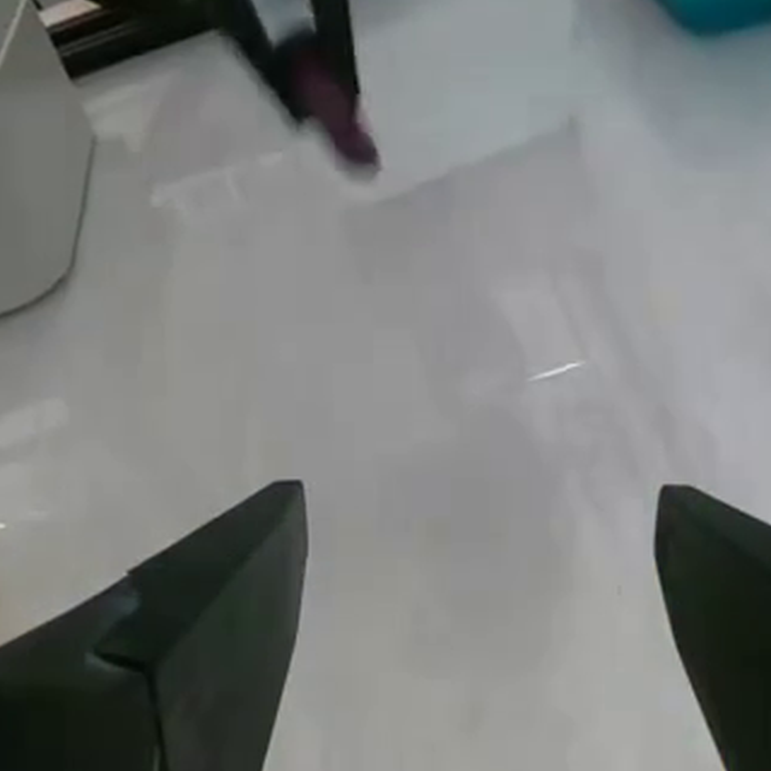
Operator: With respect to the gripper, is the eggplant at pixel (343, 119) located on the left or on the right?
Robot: left
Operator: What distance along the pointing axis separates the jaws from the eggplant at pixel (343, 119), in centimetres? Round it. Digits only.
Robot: 12
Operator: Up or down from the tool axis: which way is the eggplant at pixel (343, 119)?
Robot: up
